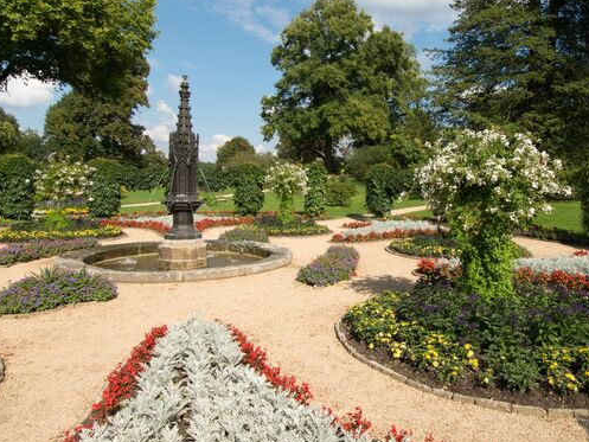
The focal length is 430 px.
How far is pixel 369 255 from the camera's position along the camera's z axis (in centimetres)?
1290

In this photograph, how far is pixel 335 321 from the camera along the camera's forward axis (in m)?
7.28

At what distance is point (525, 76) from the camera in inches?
786

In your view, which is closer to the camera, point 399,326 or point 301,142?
point 399,326

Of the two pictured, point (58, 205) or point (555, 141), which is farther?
point (555, 141)

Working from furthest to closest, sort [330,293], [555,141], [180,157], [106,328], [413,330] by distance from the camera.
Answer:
[555,141] → [180,157] → [330,293] → [106,328] → [413,330]

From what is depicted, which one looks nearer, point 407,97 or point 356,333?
point 356,333

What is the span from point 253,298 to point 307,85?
33414 millimetres

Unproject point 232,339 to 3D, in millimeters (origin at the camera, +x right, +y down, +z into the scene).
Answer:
(-758, 1532, 6035)

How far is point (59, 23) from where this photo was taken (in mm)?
23843

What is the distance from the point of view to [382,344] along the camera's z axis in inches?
237

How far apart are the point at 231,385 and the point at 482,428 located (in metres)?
2.50

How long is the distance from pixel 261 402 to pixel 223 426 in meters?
0.42

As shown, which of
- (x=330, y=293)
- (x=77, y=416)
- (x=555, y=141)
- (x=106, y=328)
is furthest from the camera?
(x=555, y=141)

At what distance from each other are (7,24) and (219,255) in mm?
17836

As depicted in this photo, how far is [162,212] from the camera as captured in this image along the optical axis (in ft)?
78.9

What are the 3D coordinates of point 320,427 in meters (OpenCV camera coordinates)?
(0.25, 1.70, 3.79)

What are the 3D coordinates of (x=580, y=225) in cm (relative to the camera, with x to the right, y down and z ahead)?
(1188, 19, 1675)

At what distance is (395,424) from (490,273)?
3188 mm

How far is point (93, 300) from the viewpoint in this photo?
884 cm

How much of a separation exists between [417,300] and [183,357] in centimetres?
335

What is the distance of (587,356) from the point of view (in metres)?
4.75

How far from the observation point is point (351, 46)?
40.1m
